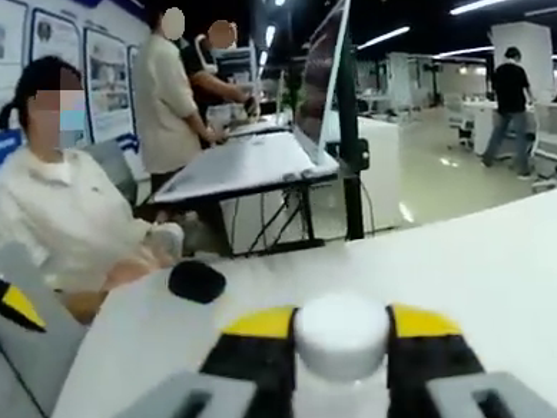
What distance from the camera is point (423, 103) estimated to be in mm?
4754

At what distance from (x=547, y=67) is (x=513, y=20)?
1113mm

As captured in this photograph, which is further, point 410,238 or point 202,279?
point 410,238

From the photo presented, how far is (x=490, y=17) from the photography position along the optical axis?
11.547 feet

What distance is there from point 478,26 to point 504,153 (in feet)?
9.43

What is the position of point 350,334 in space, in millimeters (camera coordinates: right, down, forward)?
(22, 42, 91)

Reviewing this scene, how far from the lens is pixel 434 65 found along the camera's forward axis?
4432mm

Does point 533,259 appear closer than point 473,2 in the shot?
Yes

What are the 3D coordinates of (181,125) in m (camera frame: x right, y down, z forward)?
(-0.471, -0.375, 1.324)

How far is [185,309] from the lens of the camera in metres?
0.39

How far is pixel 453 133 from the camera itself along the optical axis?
451.9 centimetres

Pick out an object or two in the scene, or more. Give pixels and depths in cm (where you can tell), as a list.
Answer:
- white cap (344, 335): 9.1 cm
- seated person (62, 221)

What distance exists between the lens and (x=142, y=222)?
88.7 centimetres

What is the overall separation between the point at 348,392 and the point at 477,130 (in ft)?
14.05

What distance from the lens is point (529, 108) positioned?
2262 mm

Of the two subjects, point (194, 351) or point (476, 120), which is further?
point (476, 120)

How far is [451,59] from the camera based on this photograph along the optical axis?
4301 mm

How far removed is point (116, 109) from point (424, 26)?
5052mm
